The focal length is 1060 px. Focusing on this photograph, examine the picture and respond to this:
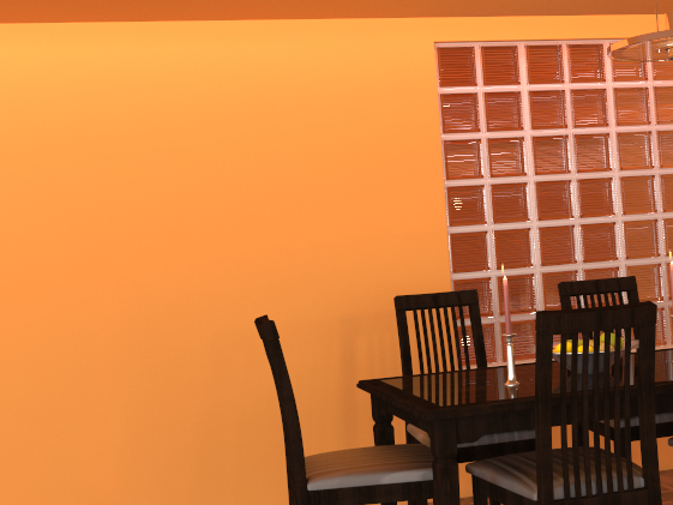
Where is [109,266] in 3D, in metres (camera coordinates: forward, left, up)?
(3.72, 0.78, -0.05)

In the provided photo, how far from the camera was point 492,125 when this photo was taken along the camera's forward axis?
13.3 feet

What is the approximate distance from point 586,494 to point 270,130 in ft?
6.38

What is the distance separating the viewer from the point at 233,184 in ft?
12.5

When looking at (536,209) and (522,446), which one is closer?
(522,446)

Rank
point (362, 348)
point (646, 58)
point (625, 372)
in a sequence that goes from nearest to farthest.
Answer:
point (625, 372) < point (646, 58) < point (362, 348)

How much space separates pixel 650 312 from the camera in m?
2.33

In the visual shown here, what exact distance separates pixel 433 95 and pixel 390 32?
0.92ft

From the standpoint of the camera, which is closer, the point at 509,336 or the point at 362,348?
the point at 509,336

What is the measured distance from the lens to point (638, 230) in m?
4.16

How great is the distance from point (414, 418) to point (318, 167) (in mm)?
1400

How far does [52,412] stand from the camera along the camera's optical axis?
3.68 m

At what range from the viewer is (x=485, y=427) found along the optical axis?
253 centimetres

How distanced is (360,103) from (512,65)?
0.63 m

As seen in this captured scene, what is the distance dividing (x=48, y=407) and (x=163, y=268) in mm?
608

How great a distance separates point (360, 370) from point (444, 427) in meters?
1.42

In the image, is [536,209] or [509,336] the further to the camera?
[536,209]

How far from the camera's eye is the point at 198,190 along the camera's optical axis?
12.4ft

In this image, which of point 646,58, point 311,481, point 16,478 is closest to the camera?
point 311,481

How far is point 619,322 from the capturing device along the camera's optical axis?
2311mm

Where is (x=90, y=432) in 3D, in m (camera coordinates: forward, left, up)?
(3.70, 0.84, -0.62)

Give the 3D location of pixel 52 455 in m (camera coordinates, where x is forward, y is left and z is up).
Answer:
(3.67, 0.97, -0.69)

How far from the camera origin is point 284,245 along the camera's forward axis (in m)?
3.85
